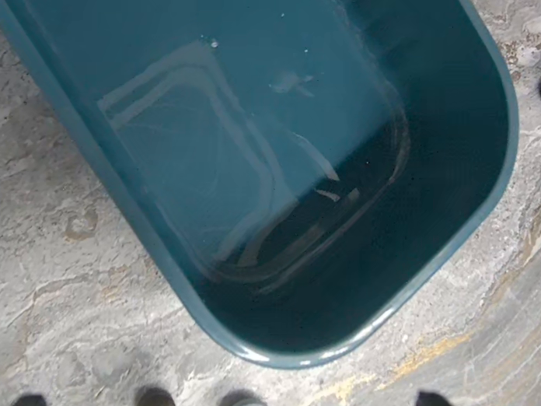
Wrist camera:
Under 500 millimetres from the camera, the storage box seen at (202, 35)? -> Yes.
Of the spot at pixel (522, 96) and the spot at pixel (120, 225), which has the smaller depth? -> The closer one is the spot at pixel (120, 225).
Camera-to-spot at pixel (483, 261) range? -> That's 296 millimetres.
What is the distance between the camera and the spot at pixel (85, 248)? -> Roughly 225 millimetres from the viewpoint.
